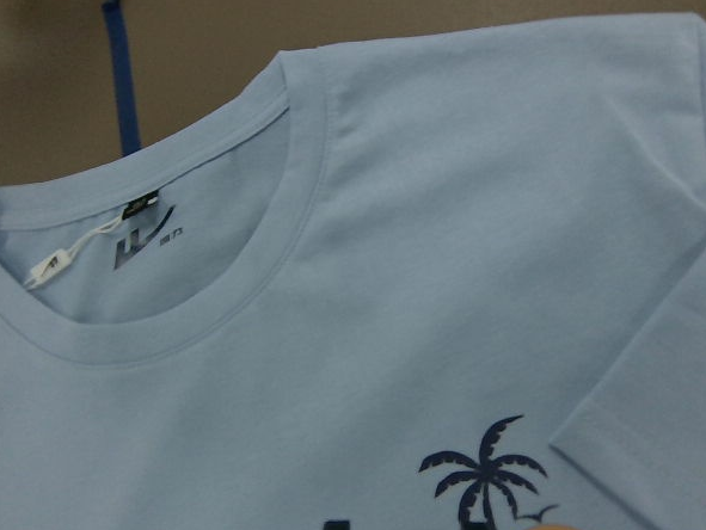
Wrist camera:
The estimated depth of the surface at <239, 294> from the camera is 228mm.
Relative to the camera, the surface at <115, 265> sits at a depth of 247mm.
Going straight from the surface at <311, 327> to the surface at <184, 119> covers 119mm.
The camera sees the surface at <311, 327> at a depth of 217mm.
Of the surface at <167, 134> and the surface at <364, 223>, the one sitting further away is the surface at <167, 134>.
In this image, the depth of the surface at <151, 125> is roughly 263mm.
